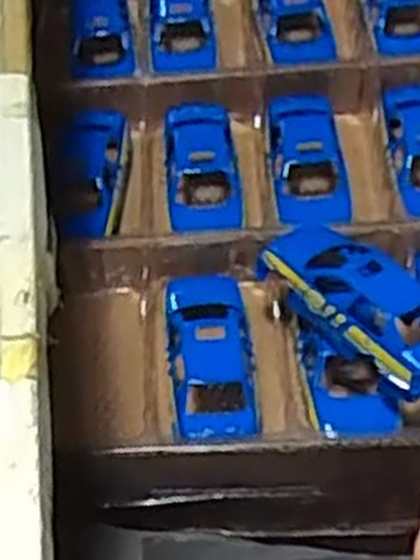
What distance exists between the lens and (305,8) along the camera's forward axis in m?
0.79

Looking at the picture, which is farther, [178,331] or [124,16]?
[124,16]

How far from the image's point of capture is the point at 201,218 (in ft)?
2.17

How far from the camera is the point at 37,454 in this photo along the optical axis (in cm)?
33.1

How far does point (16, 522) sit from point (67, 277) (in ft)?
1.08

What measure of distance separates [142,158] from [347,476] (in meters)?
0.28

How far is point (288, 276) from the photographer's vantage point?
58.7cm

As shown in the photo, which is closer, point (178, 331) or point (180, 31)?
point (178, 331)

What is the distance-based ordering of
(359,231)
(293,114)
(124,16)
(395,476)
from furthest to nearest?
(124,16), (293,114), (359,231), (395,476)

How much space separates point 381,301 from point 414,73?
23.1 centimetres

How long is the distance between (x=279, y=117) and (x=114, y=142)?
114 millimetres

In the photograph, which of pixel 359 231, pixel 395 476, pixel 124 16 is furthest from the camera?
pixel 124 16

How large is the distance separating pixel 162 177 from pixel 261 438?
23.5 cm

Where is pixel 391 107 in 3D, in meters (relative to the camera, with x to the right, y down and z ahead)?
(0.124, -0.117, 0.734)

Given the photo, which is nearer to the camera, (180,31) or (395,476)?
(395,476)

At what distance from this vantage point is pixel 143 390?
0.59 m

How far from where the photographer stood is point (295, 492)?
58.0 centimetres

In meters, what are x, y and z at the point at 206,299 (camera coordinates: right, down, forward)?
(-0.002, 0.013, 0.634)

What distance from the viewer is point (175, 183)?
0.70 metres

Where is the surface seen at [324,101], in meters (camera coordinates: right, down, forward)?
(0.078, -0.121, 0.728)

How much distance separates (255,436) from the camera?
21.76 inches

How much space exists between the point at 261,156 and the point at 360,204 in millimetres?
76

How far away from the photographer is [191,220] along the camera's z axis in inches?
26.13
